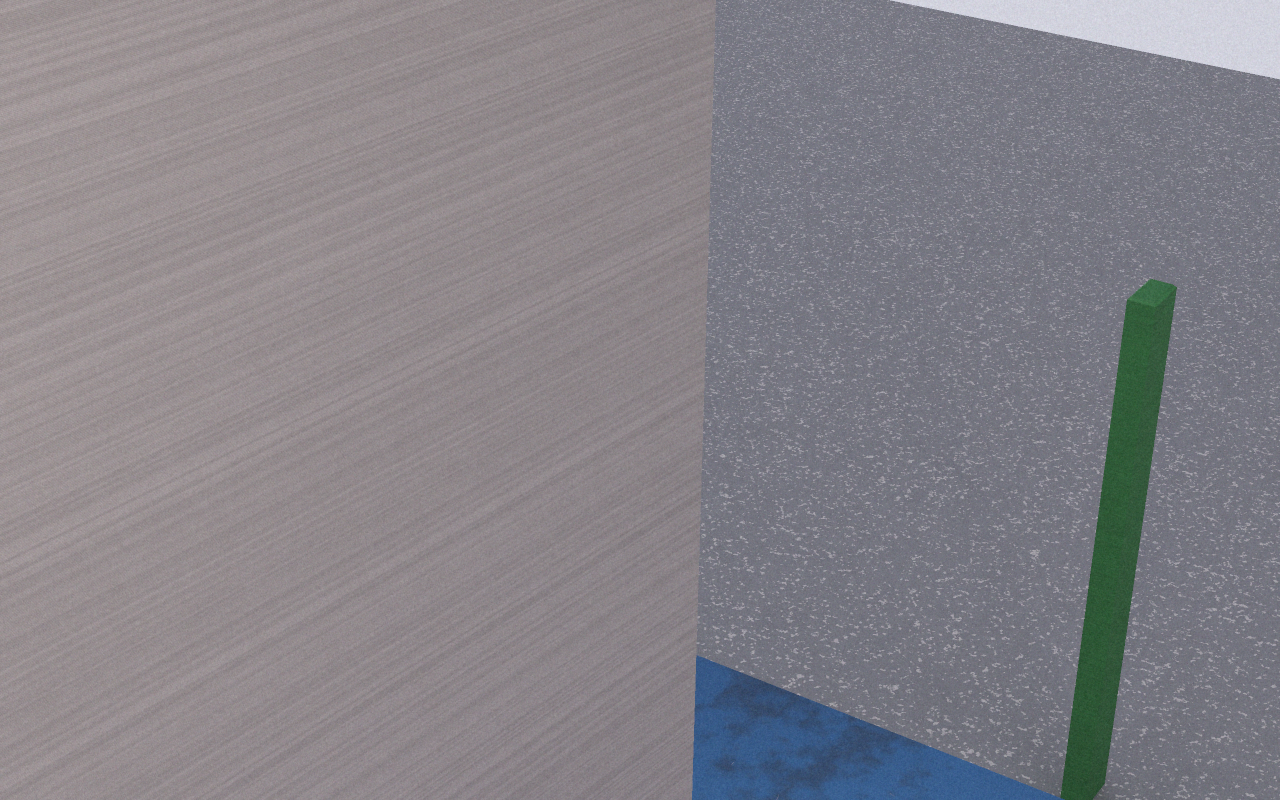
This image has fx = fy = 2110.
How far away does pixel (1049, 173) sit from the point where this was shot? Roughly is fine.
169 inches.
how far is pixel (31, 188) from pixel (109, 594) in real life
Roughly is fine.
3 inches.
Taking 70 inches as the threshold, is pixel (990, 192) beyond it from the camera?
Yep.
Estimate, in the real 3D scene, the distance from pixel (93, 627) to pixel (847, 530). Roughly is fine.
106 inches.
